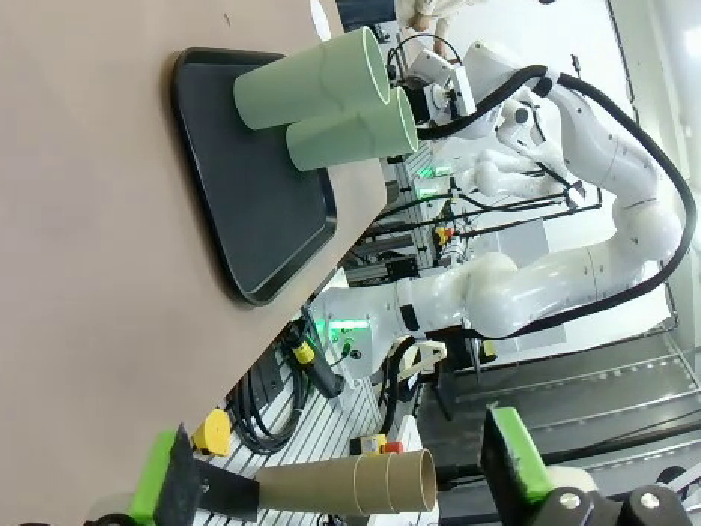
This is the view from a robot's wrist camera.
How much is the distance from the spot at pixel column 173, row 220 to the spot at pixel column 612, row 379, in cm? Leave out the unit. 418.6
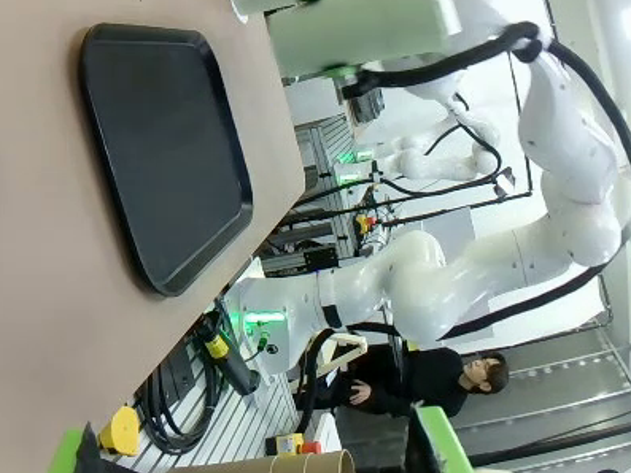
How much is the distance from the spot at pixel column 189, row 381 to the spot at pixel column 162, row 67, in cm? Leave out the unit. 45.3
